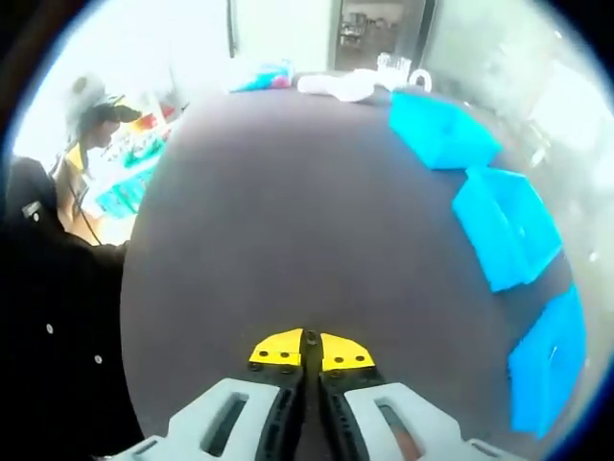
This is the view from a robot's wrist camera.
Operator: Tell me the distance between the camera and the spot at <389, 223>.
Robot: ~16.9 cm
Operator: Estimate the camera's range to the spot at <152, 303>.
Robot: ~12.0 cm
Operator: Camera distance of the spot at <184, 248>?
Robot: ~14.8 cm
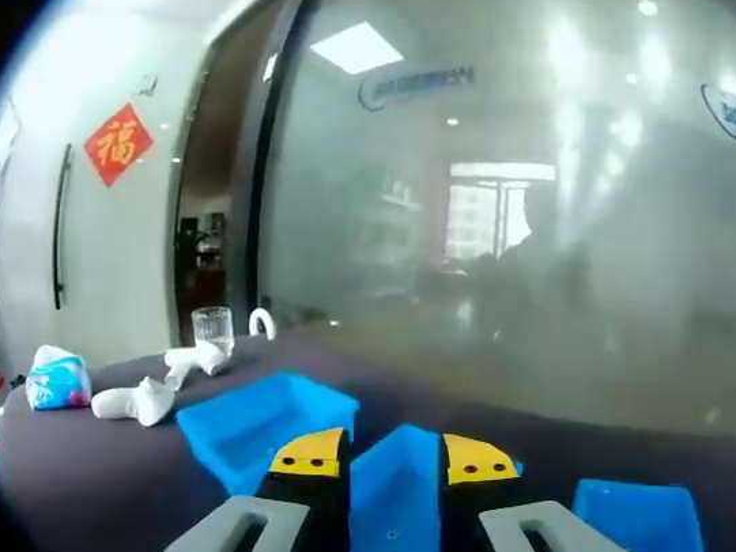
Operator: Tell me the distance between the camera and the spot at <521, 331>.
Robot: ~36.3 cm
Operator: Estimate the camera's range to the spot at <441, 144>.
Robot: ~41.6 cm
Operator: Camera distance of the spot at <317, 411>?
Robot: ~30.2 cm
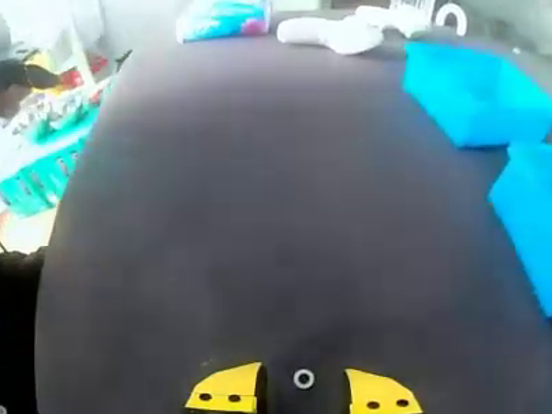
Operator: Tell me the distance between the camera and the spot at <146, 116>.
Robot: ~26.2 cm
Operator: Estimate the camera's range to the spot at <364, 194>.
Robot: ~18.6 cm
Operator: Camera distance of the spot at <388, 135>?
Robot: ~22.4 cm
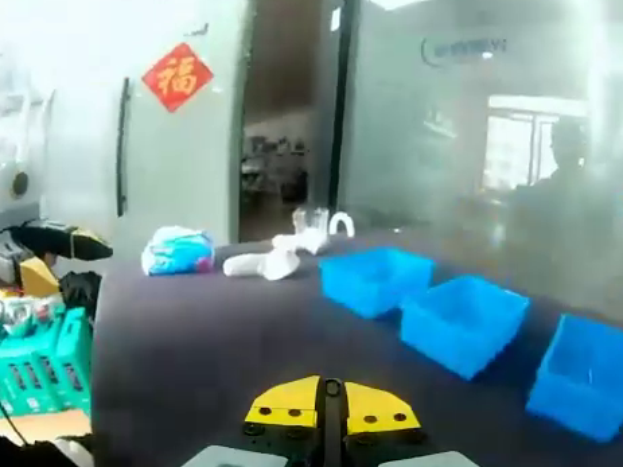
Operator: Tell me the distance between the camera and the spot at <514, 357>.
Robot: ~25.9 cm
Operator: Estimate the camera's range to the spot at <195, 98>.
Robot: ~142.7 cm
Operator: Camera distance of the spot at <572, 253>?
Robot: ~37.7 cm
